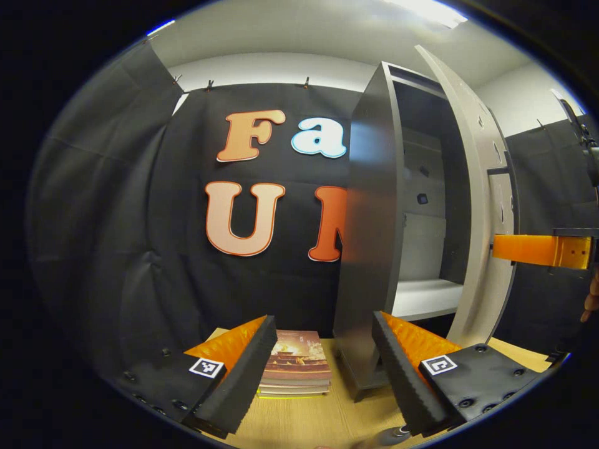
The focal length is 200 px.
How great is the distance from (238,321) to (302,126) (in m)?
0.964

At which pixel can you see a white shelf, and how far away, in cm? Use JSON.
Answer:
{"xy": [425, 296], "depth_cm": 36.8}

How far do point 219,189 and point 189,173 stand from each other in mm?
186

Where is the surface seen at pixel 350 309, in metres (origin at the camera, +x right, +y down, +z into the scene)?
(0.120, 0.237, 0.435)

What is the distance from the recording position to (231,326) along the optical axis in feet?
2.310

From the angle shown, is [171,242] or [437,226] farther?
[171,242]

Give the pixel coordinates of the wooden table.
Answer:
(322, 418)

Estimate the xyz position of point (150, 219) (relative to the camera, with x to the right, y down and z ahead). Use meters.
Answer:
(-0.639, -0.026, 0.675)

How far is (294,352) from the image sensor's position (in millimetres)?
420

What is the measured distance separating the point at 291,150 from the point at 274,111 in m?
0.255

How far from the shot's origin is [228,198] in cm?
72.1

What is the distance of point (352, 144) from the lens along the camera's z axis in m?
0.565

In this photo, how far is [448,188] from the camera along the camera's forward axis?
21.78 inches

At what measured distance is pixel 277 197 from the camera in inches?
28.35

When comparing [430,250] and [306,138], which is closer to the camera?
[430,250]

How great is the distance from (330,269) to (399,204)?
49.6 centimetres

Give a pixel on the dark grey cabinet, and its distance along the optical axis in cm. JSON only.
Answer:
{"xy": [365, 237], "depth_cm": 39.7}

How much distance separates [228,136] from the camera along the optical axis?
74.5 centimetres

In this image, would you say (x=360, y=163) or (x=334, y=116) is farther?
(x=334, y=116)

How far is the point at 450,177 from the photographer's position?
0.539 meters
